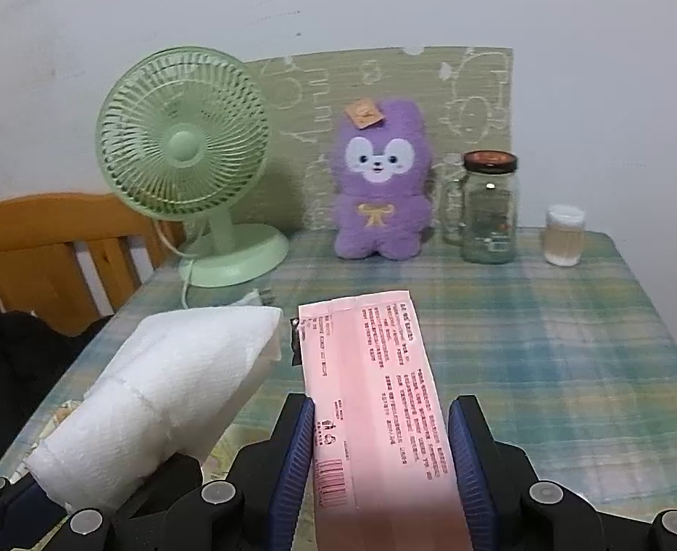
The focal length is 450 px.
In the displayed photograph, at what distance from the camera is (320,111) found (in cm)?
63.5

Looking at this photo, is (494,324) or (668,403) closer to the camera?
(668,403)

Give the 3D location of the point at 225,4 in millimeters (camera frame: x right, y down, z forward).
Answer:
(-177, -405, 569)

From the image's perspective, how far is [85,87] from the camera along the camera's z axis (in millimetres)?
662

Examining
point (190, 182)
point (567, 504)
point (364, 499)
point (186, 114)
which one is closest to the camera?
point (567, 504)

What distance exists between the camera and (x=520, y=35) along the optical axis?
52.1cm

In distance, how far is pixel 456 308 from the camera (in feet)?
1.631

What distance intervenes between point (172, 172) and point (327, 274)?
242mm

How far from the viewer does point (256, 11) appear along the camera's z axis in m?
0.569

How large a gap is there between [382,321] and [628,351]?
382mm

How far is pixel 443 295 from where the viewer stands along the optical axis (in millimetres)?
524

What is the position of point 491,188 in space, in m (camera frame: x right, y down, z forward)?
(0.188, -0.110, 0.528)

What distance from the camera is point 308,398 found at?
0.118 m

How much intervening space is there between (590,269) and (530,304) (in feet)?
0.440

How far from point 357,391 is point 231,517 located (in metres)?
0.059

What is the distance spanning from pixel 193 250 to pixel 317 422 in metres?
0.602

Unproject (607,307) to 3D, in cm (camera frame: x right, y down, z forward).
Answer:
(31.6, 3.5, 45.8)

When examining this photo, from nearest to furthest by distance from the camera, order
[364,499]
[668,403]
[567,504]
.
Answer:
[567,504], [364,499], [668,403]

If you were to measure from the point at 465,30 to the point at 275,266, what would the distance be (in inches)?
16.91

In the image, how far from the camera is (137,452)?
0.325 feet

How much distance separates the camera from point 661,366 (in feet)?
1.180

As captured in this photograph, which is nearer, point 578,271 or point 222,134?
point 222,134

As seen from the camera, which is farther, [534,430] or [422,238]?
[422,238]
